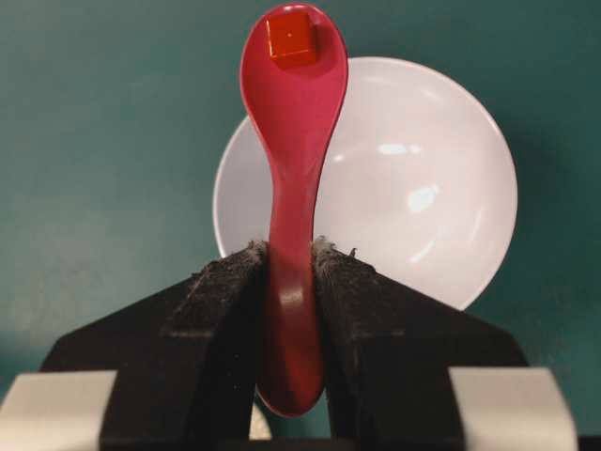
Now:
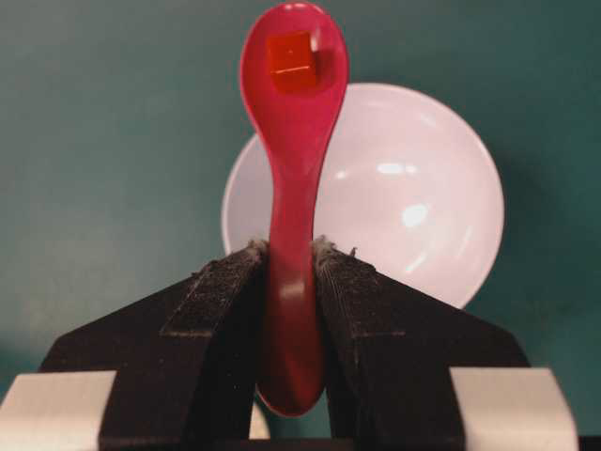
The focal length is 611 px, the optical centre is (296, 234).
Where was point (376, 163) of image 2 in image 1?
[377, 144]
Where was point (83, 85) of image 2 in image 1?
[67, 73]
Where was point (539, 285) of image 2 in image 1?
[557, 269]
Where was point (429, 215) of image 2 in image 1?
[437, 198]
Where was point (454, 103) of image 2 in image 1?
[460, 76]
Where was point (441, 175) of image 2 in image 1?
[449, 154]
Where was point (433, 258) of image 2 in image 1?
[442, 245]
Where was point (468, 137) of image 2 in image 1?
[476, 113]
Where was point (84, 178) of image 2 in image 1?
[71, 171]
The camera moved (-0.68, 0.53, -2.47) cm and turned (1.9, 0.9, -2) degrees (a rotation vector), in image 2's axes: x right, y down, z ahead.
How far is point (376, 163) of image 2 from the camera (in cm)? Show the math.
Match in image 1: (377, 144)
Lens distortion: small
Without the rotation = (377, 144) rotated by (-1.9, -0.9, 2) degrees = (370, 167)
Parallax in x = 370 − 376 = -6 px, too small to triangulate
Estimated depth ≈ 41.0 cm
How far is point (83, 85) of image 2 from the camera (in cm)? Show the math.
Match in image 1: (67, 73)
Lens distortion: small
Without the rotation = (67, 73) rotated by (-1.9, -0.9, 2) degrees = (63, 86)
Parallax in x = 63 − 83 = -20 px
Pixels from centre = 63 − 296 = -233 px
Depth = (focal length × move right − pixels from centre × move ahead) / parallax = (611 × (-0.68) − (-233) × (-2.47)) / (-20) = (-415.48 − 575.51) / (-20) = -990.99 / (-20) = 49.5 cm
